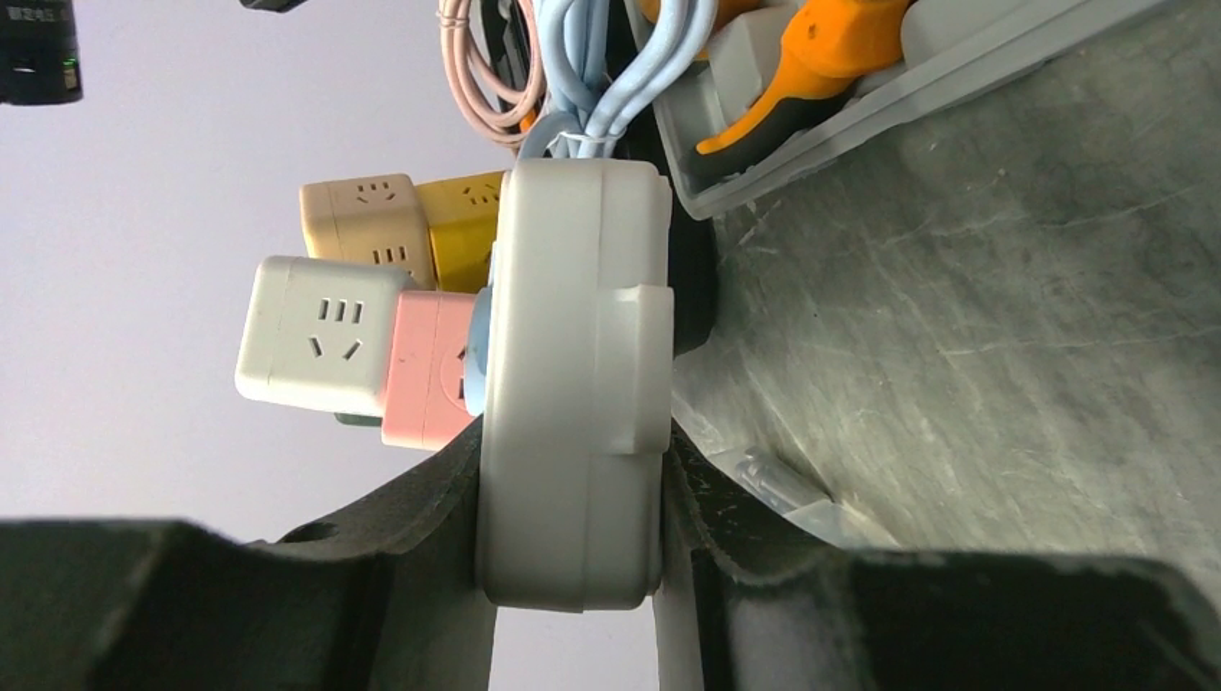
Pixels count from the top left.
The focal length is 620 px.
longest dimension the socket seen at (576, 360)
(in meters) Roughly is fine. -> 0.07m
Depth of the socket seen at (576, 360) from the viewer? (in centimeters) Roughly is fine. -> 10cm
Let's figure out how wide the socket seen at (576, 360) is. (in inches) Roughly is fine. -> 1in
